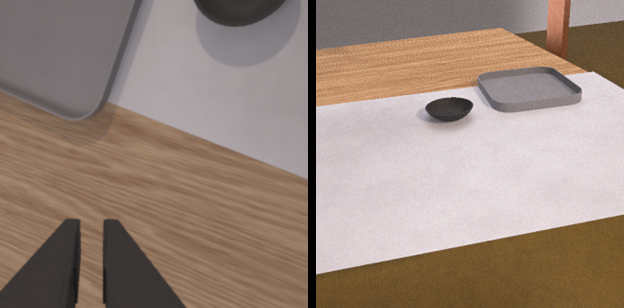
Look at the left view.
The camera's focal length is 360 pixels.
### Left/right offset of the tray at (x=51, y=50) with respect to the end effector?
left 4.9 centimetres

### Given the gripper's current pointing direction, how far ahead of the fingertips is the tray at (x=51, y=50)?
28.1 centimetres

